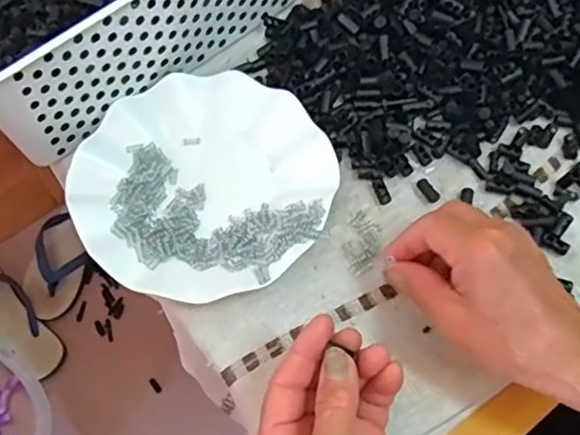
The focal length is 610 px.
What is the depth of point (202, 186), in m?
0.434
